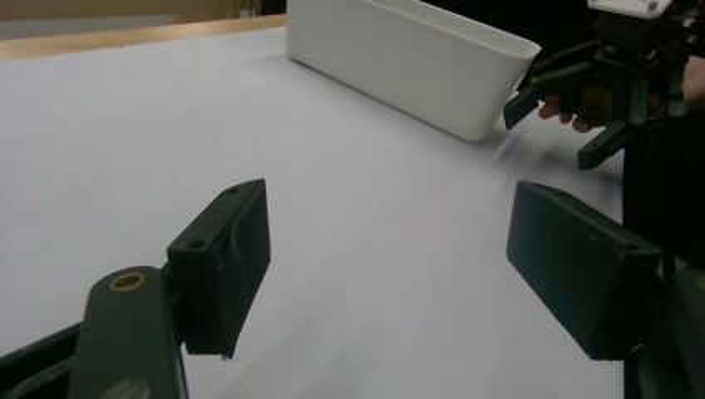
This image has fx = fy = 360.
Q: Tell me how far it is between point (208,57) and the bin located at (406,64). Roughly is fine. Tell me briefly.
A: About 22cm, straight-line.
Q: I want to know how far the bin located at (406,64) is from the camera. Roughly is fine. Tell me briefly.
A: 36cm, roughly.
Q: Of point (290,338) and point (391,105), which one is farther from the camera? Tell me briefly.
A: The more distant is point (391,105).
Q: From where this photo was taken, how far away is point (298,233)? Roughly is fine. Tell me briefly.
A: Estimated at 22cm.
